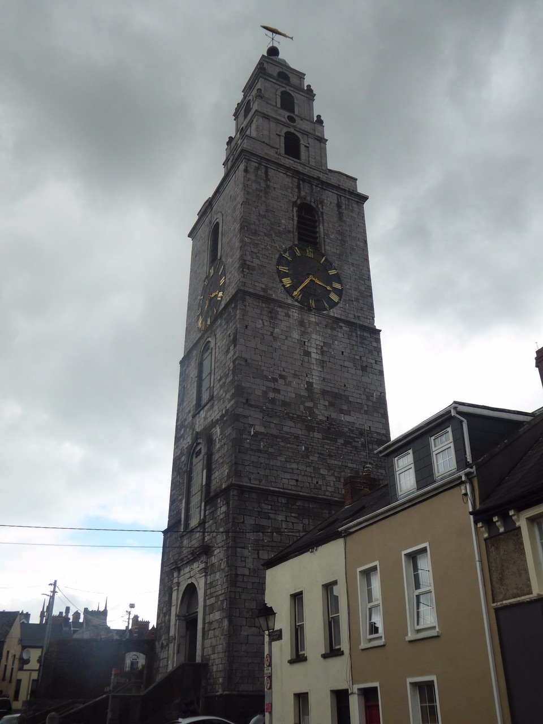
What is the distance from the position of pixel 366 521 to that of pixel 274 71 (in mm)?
29870

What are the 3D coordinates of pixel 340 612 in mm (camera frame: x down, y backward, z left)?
(5504, -14281, -1524)

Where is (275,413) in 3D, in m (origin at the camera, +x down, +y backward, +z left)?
(1.92, -24.14, -0.14)

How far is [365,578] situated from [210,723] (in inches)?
168

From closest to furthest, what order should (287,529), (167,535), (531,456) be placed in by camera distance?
(531,456), (287,529), (167,535)

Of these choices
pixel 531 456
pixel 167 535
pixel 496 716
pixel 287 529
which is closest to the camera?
pixel 496 716

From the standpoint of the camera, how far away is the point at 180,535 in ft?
83.8

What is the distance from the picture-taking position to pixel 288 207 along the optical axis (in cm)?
2988

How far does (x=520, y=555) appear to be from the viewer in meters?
10.2

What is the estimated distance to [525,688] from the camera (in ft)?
30.9

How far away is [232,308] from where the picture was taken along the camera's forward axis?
86.0 ft

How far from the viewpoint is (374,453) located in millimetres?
25609

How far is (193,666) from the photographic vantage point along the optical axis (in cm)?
2025

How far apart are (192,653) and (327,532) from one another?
1010cm

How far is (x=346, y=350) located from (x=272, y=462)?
6634mm

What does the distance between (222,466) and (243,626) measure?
18.6ft

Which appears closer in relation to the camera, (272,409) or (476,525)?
(476,525)

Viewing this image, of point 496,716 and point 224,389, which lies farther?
point 224,389

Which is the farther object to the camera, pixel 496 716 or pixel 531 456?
pixel 531 456

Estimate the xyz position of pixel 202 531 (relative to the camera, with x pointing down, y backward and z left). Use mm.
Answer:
(6057, -23219, 2457)

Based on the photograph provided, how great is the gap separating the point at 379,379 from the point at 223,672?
13.4 meters

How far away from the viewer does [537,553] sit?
32.5 ft

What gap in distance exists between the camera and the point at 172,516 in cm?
2733
